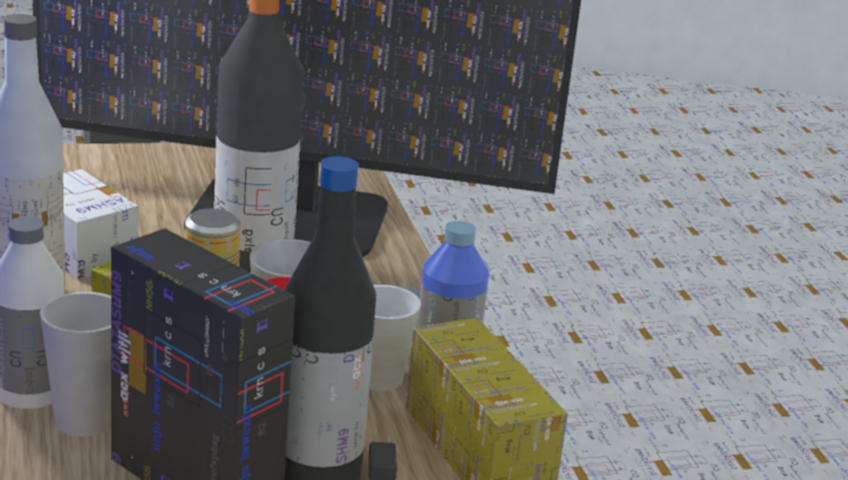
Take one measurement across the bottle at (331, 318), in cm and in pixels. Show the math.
Real size ≈ 6.6 cm
Edge pixels: (294, 318), (374, 318)
Apparent size = 374 - 294 = 80 px
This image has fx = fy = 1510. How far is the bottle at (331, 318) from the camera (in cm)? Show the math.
Depth = focal length * real size / apparent size = 1510 * 6.6 / 80 = 124.6 cm
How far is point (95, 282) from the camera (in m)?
1.586
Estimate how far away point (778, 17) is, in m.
4.824
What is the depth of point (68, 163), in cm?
188.7
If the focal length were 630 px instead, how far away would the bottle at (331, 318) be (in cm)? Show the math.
Depth = focal length * real size / apparent size = 630 * 6.6 / 80 = 52.0 cm
